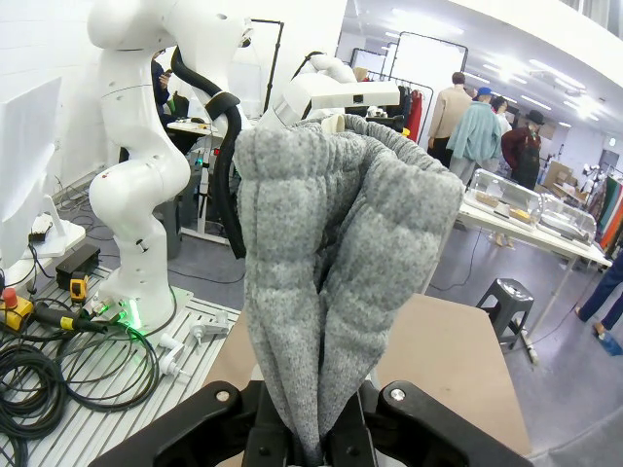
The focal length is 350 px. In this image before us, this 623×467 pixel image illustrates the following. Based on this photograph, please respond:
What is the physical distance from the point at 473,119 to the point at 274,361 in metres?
3.86

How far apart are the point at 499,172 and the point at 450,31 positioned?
2.19 metres

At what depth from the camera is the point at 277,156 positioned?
0.210ft

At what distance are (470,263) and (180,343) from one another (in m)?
2.97

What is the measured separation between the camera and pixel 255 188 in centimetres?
6.7

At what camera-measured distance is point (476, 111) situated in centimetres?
326.1

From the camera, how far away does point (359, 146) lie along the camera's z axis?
0.07 metres

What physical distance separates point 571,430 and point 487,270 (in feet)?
5.91

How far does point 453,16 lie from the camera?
11.170 ft

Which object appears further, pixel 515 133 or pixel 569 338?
pixel 515 133

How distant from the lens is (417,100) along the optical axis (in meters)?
3.65

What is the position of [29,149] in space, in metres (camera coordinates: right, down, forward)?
(-0.708, -0.235, 0.656)

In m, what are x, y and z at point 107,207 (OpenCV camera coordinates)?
(-0.364, -0.063, 0.552)

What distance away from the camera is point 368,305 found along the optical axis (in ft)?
0.24

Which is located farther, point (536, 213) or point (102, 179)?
point (536, 213)

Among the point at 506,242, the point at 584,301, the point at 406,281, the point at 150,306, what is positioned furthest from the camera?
the point at 506,242

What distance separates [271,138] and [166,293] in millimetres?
817

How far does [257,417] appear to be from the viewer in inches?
3.32

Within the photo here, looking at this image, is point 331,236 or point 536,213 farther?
point 536,213

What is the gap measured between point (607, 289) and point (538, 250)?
1.73 meters

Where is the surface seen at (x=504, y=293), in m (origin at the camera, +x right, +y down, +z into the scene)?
(1.188, 0.311, 1.937)

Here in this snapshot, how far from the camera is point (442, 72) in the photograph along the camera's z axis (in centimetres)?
374.3

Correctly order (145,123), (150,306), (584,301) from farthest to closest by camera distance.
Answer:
(584,301) > (150,306) > (145,123)
